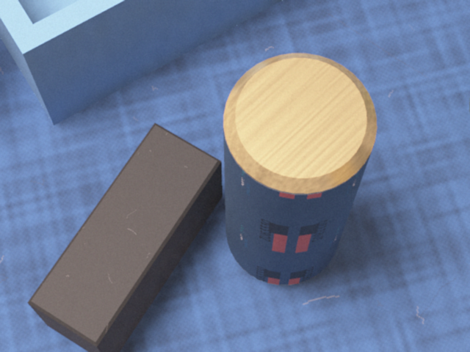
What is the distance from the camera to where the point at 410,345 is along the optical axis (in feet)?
1.43

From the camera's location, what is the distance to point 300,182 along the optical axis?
0.32 metres

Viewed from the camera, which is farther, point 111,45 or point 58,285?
point 111,45

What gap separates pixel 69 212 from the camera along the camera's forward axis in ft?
1.50

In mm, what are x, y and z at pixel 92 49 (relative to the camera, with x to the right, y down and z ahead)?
(-64, -57, 433)

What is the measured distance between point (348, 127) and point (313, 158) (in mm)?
16

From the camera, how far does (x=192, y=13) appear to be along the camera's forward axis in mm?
457

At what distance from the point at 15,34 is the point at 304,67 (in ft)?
0.45

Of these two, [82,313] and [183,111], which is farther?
[183,111]

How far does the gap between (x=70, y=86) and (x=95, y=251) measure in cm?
9.0

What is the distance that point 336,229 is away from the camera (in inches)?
15.21

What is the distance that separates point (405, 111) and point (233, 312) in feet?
0.43

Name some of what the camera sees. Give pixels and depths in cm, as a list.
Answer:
- block [130, 243]: 40.3 cm

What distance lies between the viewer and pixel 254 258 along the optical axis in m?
0.41

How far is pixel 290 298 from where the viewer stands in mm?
444

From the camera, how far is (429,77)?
0.48 metres

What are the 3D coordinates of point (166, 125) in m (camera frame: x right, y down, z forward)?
(-0.034, -0.025, 0.474)

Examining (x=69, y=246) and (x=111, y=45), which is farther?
(x=111, y=45)
